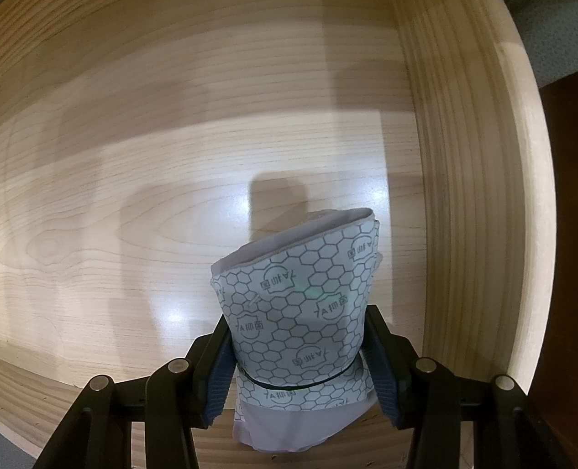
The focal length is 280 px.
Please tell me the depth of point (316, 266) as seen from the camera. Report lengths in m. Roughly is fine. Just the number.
0.08

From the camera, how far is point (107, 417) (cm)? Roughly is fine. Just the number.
5

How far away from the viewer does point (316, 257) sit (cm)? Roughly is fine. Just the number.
8

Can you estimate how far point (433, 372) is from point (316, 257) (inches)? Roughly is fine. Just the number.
2

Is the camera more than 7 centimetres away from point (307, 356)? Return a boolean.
True

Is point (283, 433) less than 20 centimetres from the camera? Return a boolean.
True

